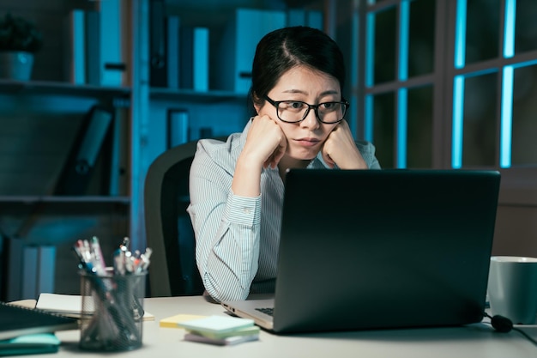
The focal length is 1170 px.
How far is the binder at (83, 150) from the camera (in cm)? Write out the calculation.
Endpoints: (101, 106), (68, 195)
Real span ≈ 29.9 cm
Span in pixels = √((101 − 68)² + (195 − 106)²) = 95 px
Depth = focal length × real span / span in pixels = 1170 × 29.9 / 95 = 368.2 cm
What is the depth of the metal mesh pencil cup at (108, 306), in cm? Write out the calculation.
Endpoints: (112, 270), (112, 351)
Real span ≈ 10.3 cm
Span in pixels = 351 − 270 = 81 px
Depth = focal length × real span / span in pixels = 1170 × 10.3 / 81 = 148.8 cm
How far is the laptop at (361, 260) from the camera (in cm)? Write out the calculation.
Endpoints: (224, 303), (485, 307)
Real span ≈ 35.0 cm
Span in pixels = √((485 − 224)² + (307 − 303)²) = 261 px
Depth = focal length × real span / span in pixels = 1170 × 35.0 / 261 = 156.9 cm
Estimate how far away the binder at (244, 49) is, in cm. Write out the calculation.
Endpoints: (265, 10), (220, 89)
Real span ≈ 30.6 cm
Span in pixels = √((265 − 220)² + (89 − 10)²) = 91 px
Depth = focal length × real span / span in pixels = 1170 × 30.6 / 91 = 393.4 cm
